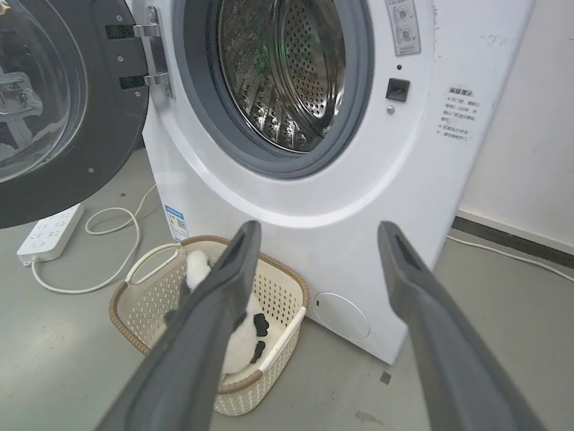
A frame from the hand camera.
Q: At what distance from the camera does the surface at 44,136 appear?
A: ~475 mm
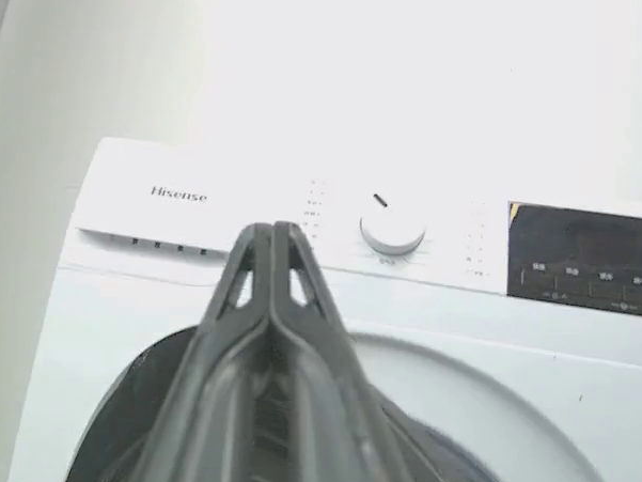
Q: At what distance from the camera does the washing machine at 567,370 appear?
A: ~420 mm
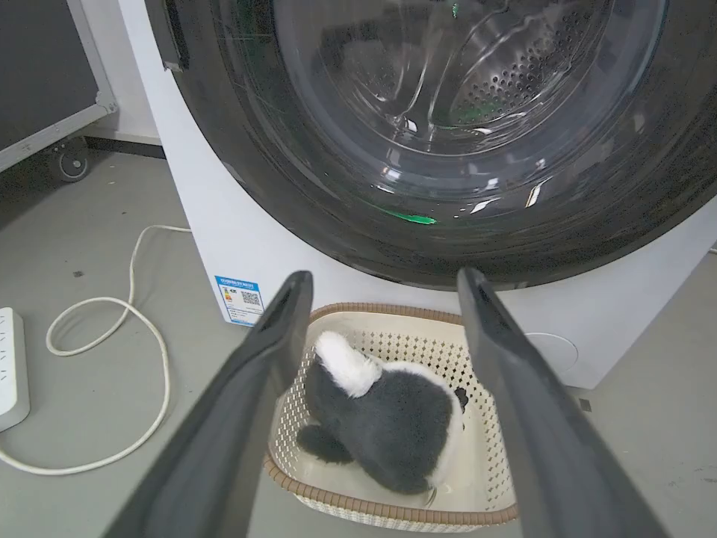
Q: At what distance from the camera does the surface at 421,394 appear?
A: ~429 mm
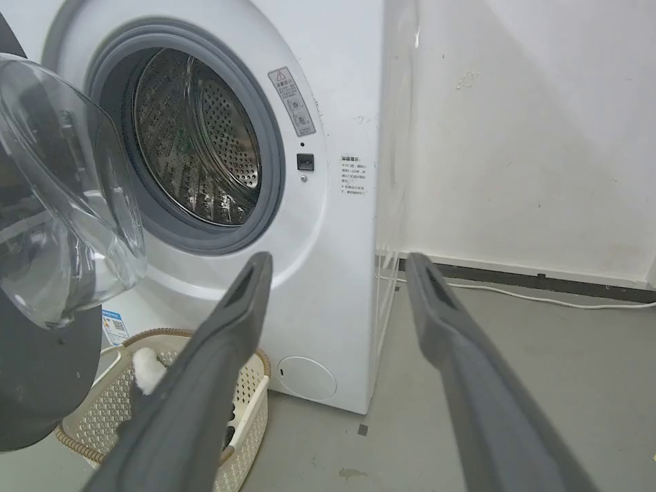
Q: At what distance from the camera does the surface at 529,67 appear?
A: ~719 mm
